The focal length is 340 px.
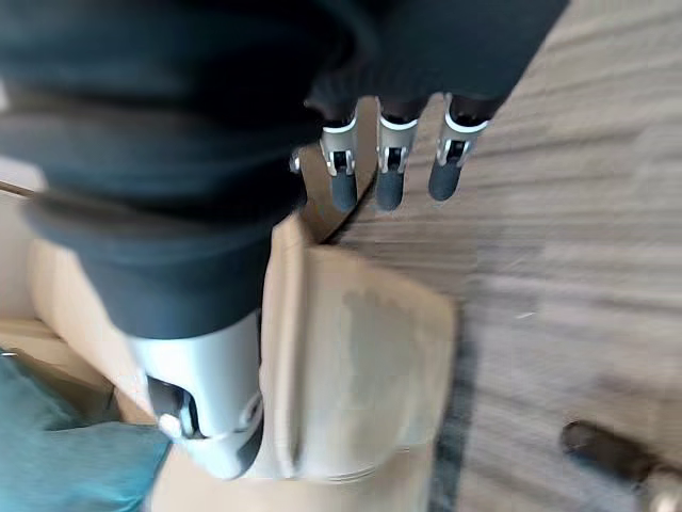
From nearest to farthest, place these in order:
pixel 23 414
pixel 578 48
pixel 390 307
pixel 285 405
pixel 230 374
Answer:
pixel 230 374 < pixel 285 405 < pixel 390 307 < pixel 23 414 < pixel 578 48

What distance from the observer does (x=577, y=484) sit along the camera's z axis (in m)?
0.511

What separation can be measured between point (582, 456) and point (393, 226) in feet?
1.768

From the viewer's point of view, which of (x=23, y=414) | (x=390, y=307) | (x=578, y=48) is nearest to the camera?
(x=390, y=307)

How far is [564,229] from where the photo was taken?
598mm

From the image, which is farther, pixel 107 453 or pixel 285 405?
pixel 107 453

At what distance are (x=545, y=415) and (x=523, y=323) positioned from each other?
152 millimetres

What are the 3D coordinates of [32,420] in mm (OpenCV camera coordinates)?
(-442, 224, 503)

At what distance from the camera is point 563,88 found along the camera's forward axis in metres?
0.650

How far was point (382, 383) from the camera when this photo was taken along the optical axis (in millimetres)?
403

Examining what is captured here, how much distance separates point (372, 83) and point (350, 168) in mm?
114

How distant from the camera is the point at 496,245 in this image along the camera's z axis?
0.661 meters

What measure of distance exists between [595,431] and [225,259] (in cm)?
66.3

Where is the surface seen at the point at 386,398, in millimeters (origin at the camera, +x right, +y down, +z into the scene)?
(74, 155, 414)

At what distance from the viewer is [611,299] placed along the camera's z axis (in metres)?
0.538

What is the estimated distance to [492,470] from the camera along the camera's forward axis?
580 mm

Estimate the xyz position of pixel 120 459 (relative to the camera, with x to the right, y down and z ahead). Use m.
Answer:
(-0.295, 0.269, 0.484)

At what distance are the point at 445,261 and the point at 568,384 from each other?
0.297 m

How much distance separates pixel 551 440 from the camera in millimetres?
544

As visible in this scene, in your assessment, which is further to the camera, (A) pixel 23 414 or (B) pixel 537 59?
(B) pixel 537 59

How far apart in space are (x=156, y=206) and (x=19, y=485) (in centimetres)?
64.9

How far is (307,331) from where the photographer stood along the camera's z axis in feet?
1.002

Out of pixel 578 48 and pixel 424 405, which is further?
pixel 578 48
